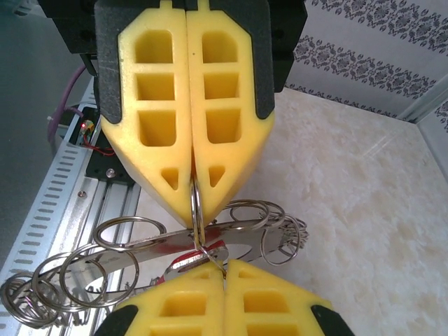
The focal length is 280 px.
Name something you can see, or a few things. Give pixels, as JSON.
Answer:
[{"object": "keyring", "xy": [197, 211]}, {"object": "key", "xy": [183, 261]}]

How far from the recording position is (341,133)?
0.65 meters

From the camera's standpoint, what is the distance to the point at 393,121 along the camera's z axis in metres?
0.75

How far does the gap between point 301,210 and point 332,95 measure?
0.45 meters

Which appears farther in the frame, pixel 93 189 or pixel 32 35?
pixel 32 35

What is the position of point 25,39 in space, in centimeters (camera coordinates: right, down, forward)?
(-36.7, -24.3, 50.4)

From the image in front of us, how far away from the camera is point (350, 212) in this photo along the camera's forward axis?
0.52 meters

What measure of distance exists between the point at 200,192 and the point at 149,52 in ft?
0.15

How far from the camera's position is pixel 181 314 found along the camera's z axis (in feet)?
0.24

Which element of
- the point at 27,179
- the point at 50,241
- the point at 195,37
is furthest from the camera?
the point at 27,179

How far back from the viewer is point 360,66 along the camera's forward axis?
0.71 metres

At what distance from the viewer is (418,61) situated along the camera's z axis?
27.18 inches

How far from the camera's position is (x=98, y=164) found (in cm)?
40.8

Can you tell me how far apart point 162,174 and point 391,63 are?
813 mm

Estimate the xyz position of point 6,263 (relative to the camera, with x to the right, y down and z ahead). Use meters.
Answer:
(-0.249, 0.106, 0.312)

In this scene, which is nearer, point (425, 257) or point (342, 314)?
point (342, 314)

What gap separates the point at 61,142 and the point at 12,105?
10.0cm

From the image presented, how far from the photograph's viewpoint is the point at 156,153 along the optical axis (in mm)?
77
